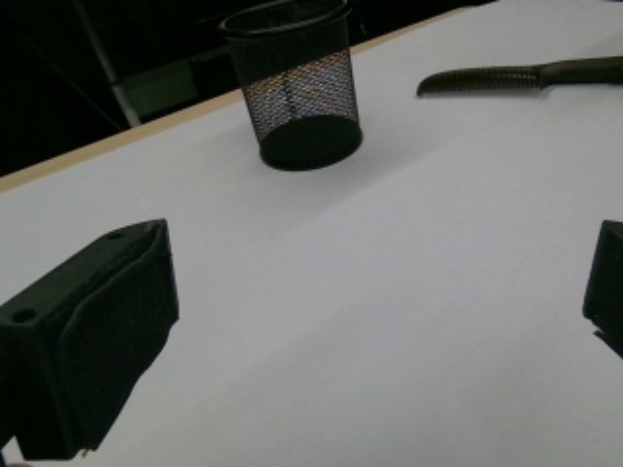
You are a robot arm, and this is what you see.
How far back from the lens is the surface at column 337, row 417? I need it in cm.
~16.2cm
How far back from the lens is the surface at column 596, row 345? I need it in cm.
~16.2cm
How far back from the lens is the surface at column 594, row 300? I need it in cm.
~8.3cm
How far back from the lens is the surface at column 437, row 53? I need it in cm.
~46.9cm
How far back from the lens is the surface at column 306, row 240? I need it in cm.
~24.9cm
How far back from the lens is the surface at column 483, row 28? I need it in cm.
~52.7cm
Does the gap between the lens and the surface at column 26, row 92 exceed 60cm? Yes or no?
yes
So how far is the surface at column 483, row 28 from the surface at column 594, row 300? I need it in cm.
~55.0cm
